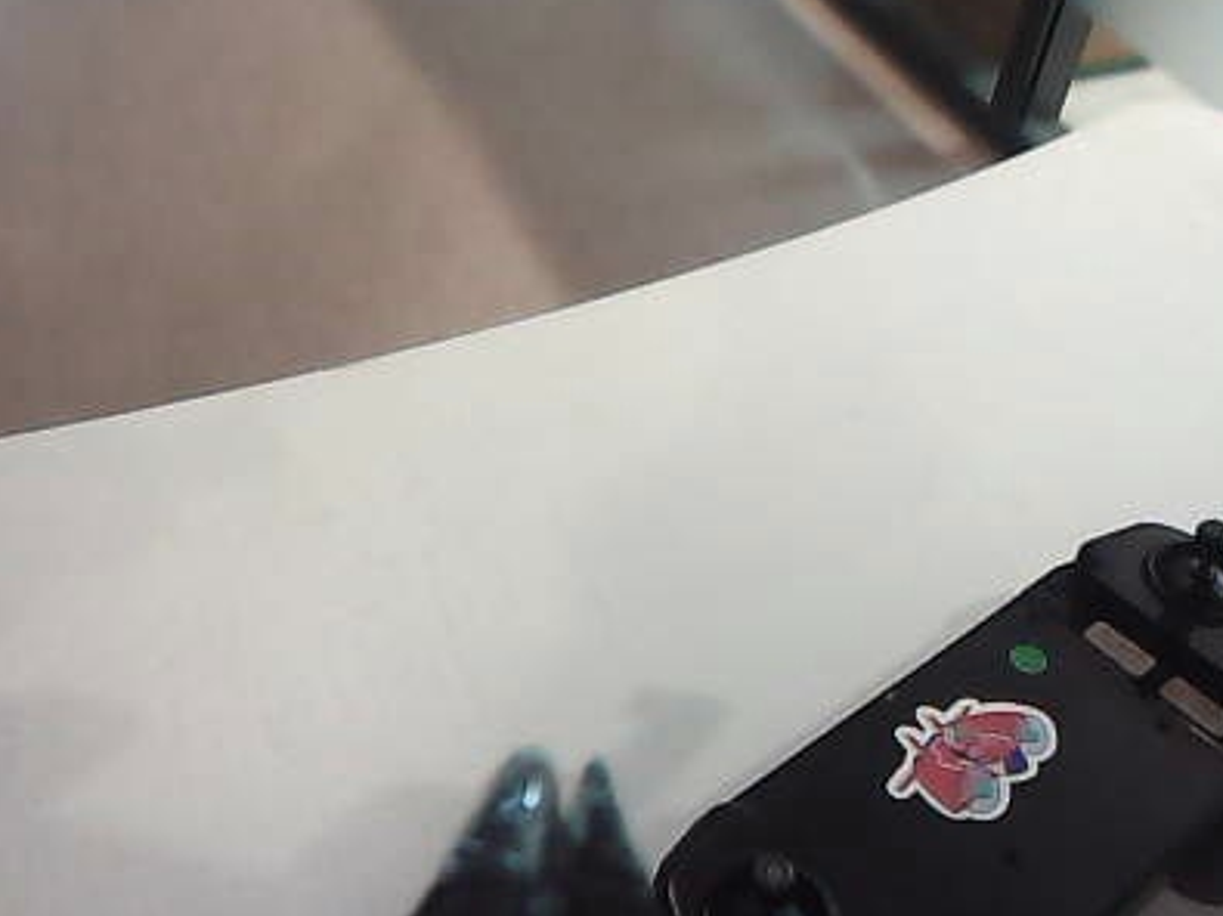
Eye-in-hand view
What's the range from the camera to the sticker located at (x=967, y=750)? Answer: 15.0 in.
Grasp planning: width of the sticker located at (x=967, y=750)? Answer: Approximately 1.4 in.
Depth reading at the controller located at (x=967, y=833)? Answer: I'd estimate 14.2 in.
